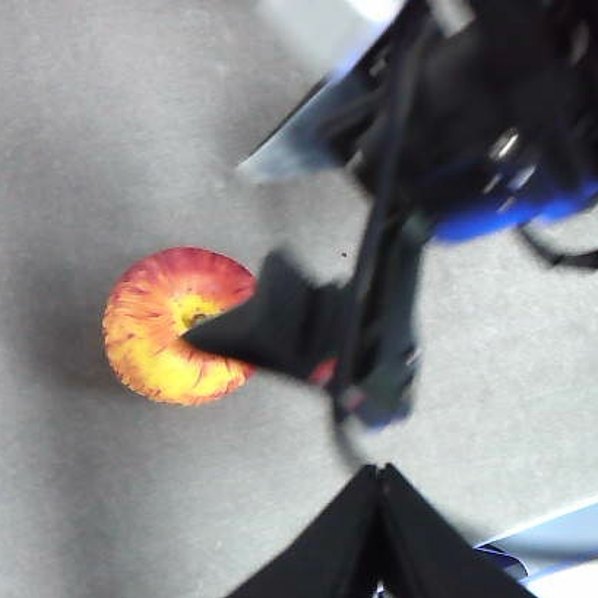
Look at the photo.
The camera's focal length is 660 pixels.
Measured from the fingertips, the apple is 20 centimeters away.
